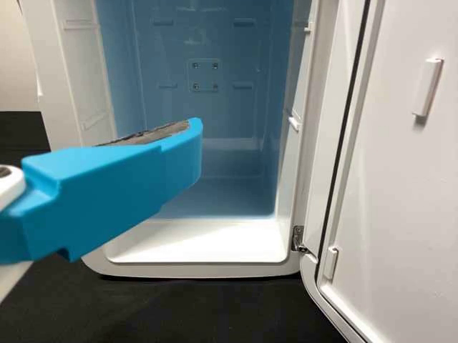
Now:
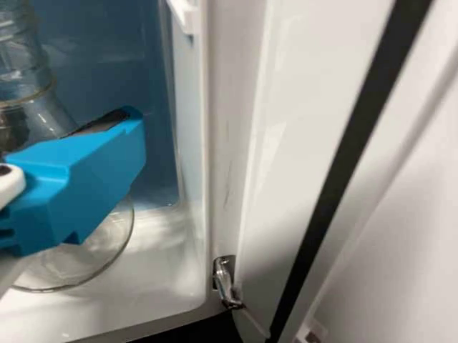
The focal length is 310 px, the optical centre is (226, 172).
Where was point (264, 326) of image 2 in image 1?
[315, 256]
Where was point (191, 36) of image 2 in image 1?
[296, 131]
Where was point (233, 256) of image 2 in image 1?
[302, 227]
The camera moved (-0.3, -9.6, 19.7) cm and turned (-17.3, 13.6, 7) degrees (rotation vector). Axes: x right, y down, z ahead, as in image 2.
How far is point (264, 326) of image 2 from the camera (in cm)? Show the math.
In image 1: (315, 256)
Lens distortion: small
With the camera's turn undone = (315, 256) rotated by (17.3, -13.6, -7) degrees = (241, 153)
Parallax in y = 153 - 326 = -173 px
Pixels from centre = 153 - 172 = -19 px
Depth = (focal length * move down - pixels from centre * move ahead) / parallax = (310 * (-9.6) - (-19) * 19.7) / (-173) = (-2976 - (-374.3)) / (-173) = -2601.7 / (-173) = 15.0 cm
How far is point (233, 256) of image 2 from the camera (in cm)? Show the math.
In image 1: (302, 227)
Lens distortion: small
With the camera's turn undone = (302, 227) rotated by (17.3, -13.6, -7) degrees = (227, 127)
Parallax in y = 127 - 256 = -129 px
Pixels from centre = 127 - 172 = -45 px
Depth = (focal length * move down - pixels from centre * move ahead) / parallax = (310 * (-9.6) - (-45) * 19.7) / (-129) = (-2976 - (-886.5)) / (-129) = -2089.5 / (-129) = 16.2 cm
